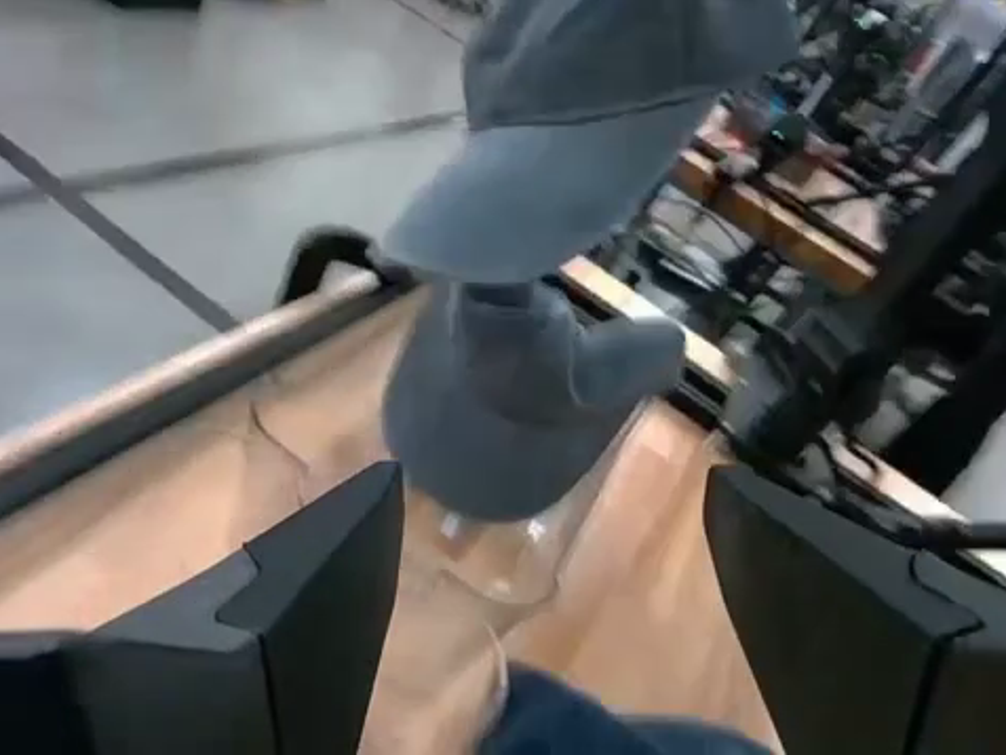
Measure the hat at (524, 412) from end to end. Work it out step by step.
True span ≈ 14.6 cm
Edge pixels: (494, 520), (558, 293)
Apparent span = √((558 − 494)² + (520 − 293)²) = 236 px
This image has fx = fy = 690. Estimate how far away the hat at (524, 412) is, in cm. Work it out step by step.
Distance from the camera = focal length × true span / apparent span = 690 × 14.6 / 236 = 42.7 cm
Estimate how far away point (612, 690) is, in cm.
41.6
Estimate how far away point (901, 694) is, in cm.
6.4
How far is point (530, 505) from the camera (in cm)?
42.4
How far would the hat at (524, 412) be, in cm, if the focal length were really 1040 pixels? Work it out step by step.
Distance from the camera = focal length × true span / apparent span = 1040 × 14.6 / 236 = 64.3 cm
